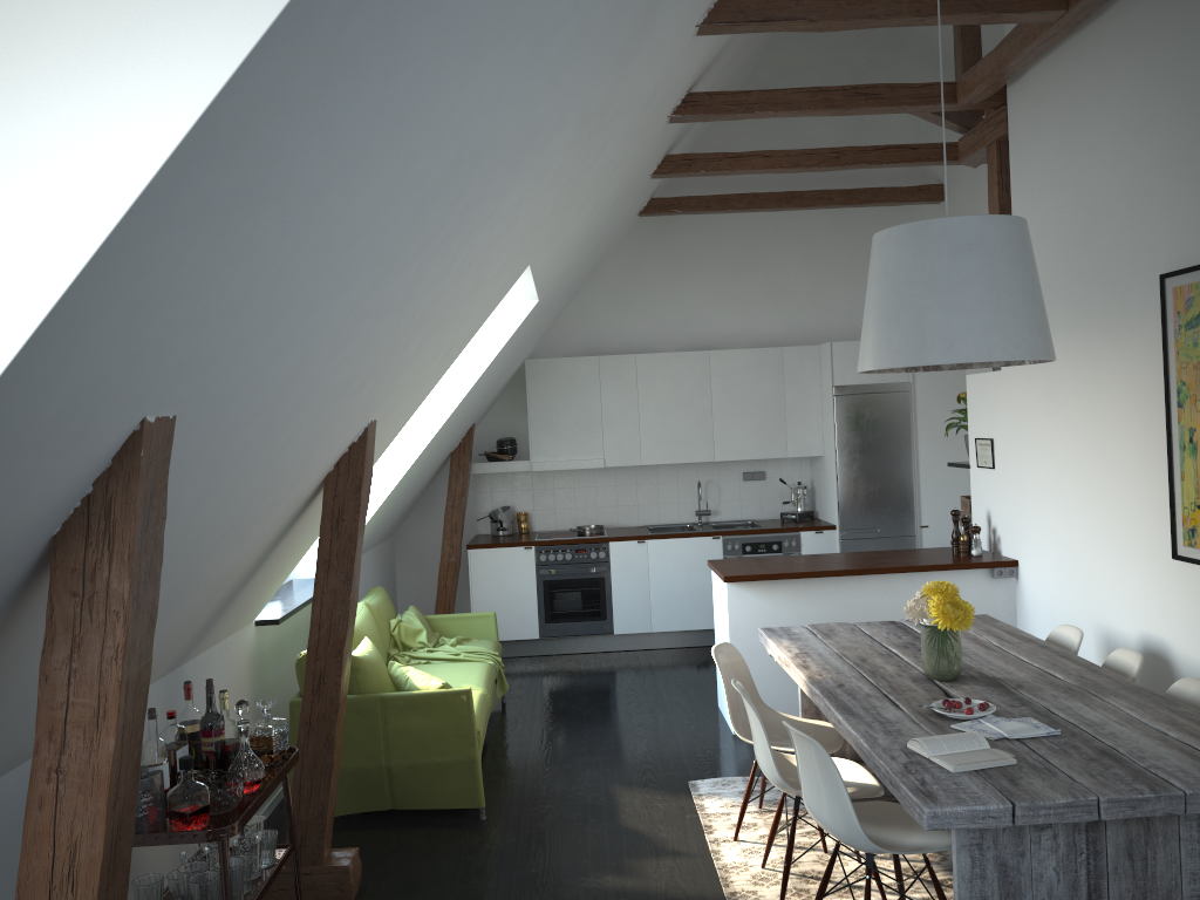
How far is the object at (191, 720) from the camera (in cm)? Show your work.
Endpoints: (191, 681), (196, 768)
Physical size ≈ 29.0 cm
Size in the image = sqrt((196 - 191)^2 + (768 - 681)^2) = 87 px
Focal length ≈ 1040 px
Distance from the camera = focal length * physical size / size in the image = 1040 * 29.0 / 87 = 346.7 cm
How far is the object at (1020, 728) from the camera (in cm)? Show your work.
Endpoints: (988, 726), (1058, 729)
Physical size ≈ 21.9 cm
Size in the image = sqrt((1058 - 988)^2 + (729 - 726)^2) = 70 px
Distance from the camera = focal length * physical size / size in the image = 1040 * 21.9 / 70 = 325.4 cm
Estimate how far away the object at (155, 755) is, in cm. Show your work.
Endpoints: (148, 709), (161, 793)
Physical size ≈ 25.4 cm
Size in the image = sqrt((161 - 148)^2 + (793 - 709)^2) = 85 px
Distance from the camera = focal length * physical size / size in the image = 1040 * 25.4 / 85 = 310.8 cm
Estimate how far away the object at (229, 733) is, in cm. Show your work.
Endpoints: (226, 690), (226, 770)
Physical size ≈ 26.0 cm
Size in the image = 770 - 690 = 80 px
Distance from the camera = focal length * physical size / size in the image = 1040 * 26.0 / 80 = 338.0 cm
